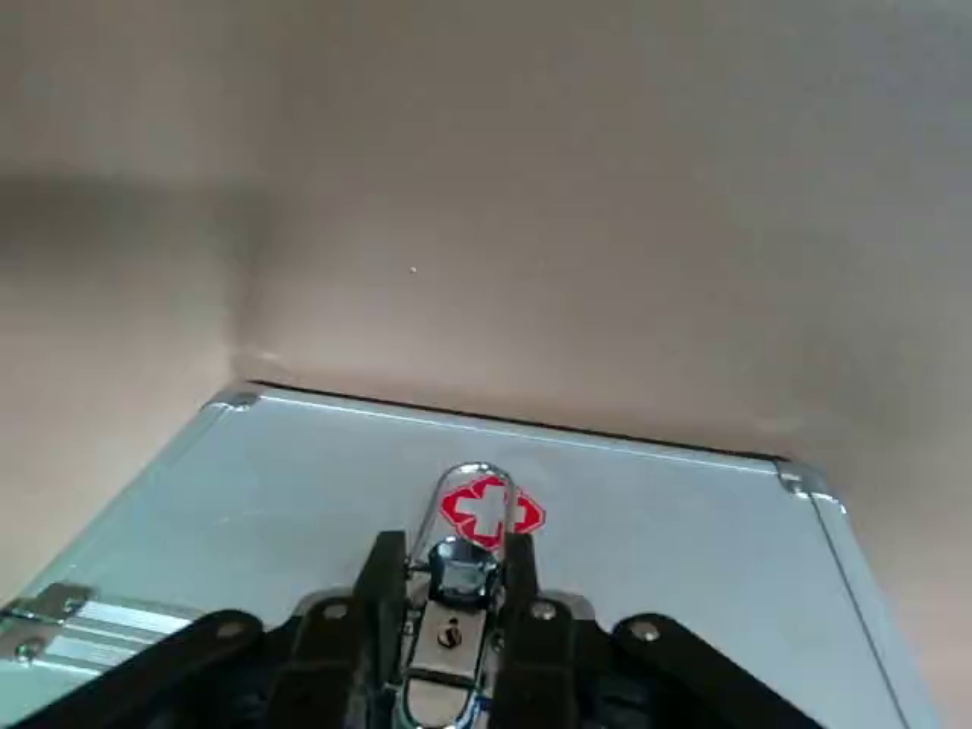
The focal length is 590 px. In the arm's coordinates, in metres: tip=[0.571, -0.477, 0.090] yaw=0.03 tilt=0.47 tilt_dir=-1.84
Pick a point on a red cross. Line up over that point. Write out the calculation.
Red cross: pixel (491, 506)
Spot straight below the gripper: (457, 563)
Error right in the image ≈ 0.004 m
Error up in the image ≈ -0.013 m, ignoring height (the point only appears above the landing spot because of the viewpoint)
Image right, in the arm's axes = (cos(yaw), sin(yaw)) = (cos(0.03), sin(0.03)) = (1.000, 0.030)
Image up, in the arm's axes = (-sin(yaw), cos(yaw)) = (-0.030, 1.000)
Move = error right · image right + error up · image up = 0.004 · (1.000, 0.030) + (-0.013) · (-0.030, 1.000) = (0.004, -0.013) m
Target = tip + move = (0.571, -0.477) + (0.004, -0.013) = (0.575, -0.490) m
Distance to move = √(0.004² + (-0.013)²) = 0.014 m
Lined up before moving (within 0.02 m)? 0.014 < 0.02, so yes
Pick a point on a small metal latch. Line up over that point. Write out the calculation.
Small metal latch: pixel (442, 631)
Spot straight below the gripper: (457, 563)
Error right in the image ≈ 0.000 m
Error up in the image ≈ -0.003 m
Image right, in the arm's axes = (cos(yaw), sin(yaw)) = (cos(0.03), sin(0.03)) = (1.000, 0.030)
Image up, in the arm's axes = (-sin(yaw), cos(yaw)) = (-0.030, 1.000)
Move = error right · image right + error up · image up = 0.000 · (1.000, 0.030) + (-0.003) · (-0.030, 1.000) = (0.000, -0.003) m
Target = tip + move = (0.571, -0.477) + (0.000, -0.003) = (0.571, -0.480) m
Distance to move = √(0.000² + (-0.003)²) = 0.003 m
Lined up before moving (within 0.02 m)? 0.003 < 0.02, so yes
